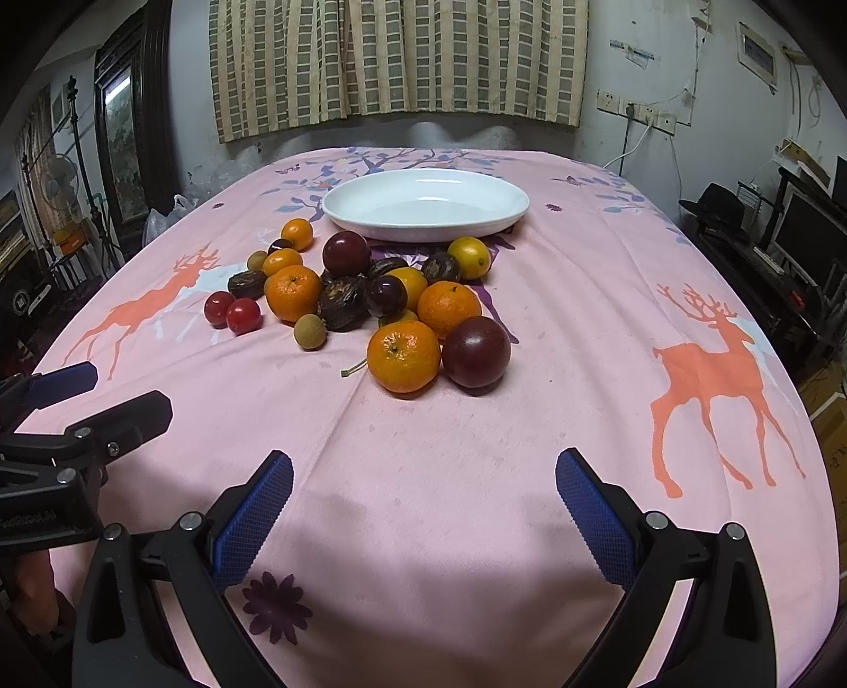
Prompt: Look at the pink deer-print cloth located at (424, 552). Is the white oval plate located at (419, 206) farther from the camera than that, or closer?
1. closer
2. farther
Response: 2.

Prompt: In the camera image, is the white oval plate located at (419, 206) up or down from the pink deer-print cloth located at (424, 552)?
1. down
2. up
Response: 2.

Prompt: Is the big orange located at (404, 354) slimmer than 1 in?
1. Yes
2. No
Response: 2.

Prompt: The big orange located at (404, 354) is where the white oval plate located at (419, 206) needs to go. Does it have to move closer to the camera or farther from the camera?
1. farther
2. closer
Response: 2.

